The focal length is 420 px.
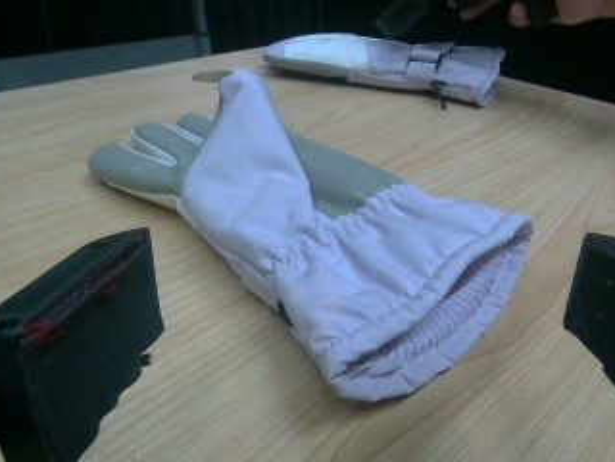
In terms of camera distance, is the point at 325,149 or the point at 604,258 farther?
the point at 325,149

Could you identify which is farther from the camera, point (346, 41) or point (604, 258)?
point (346, 41)

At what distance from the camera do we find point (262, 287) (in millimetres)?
165

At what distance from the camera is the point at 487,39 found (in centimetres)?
49.4

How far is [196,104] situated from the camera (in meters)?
0.386

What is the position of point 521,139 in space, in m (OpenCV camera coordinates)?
(0.167, -0.071, 0.318)

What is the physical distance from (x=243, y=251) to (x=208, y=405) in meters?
0.058

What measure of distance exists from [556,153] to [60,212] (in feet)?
1.081

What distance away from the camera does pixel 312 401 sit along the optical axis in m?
0.143

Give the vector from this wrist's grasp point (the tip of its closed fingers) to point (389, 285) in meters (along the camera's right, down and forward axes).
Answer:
(0.015, 0.011, 0.031)

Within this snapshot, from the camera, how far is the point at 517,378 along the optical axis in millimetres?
149

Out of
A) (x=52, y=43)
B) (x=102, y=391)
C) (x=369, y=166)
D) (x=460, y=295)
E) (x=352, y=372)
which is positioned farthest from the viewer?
(x=52, y=43)

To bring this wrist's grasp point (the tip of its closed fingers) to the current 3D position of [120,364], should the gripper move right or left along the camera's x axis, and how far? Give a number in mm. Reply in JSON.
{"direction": "left", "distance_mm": 48}

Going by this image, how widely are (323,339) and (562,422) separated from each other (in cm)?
8.6

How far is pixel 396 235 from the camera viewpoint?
16.5cm

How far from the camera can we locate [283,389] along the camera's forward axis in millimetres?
147

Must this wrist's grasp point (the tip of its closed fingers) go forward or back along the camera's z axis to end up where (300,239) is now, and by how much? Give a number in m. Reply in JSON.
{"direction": "forward", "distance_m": 0.054}

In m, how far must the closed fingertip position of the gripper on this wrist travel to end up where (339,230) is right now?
0.059

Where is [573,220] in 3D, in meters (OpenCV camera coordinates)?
(0.150, -0.006, 0.228)

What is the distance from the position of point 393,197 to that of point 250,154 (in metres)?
0.071

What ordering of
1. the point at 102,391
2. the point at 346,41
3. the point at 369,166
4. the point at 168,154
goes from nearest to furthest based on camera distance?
the point at 102,391 < the point at 369,166 < the point at 168,154 < the point at 346,41

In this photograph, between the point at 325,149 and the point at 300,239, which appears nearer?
the point at 300,239

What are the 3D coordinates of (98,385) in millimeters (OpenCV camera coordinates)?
(-35, 26, 71)

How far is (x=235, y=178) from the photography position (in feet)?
0.654

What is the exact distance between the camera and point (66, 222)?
23.2 cm

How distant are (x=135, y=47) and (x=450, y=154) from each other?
1.023m

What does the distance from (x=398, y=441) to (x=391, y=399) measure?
0.58 inches
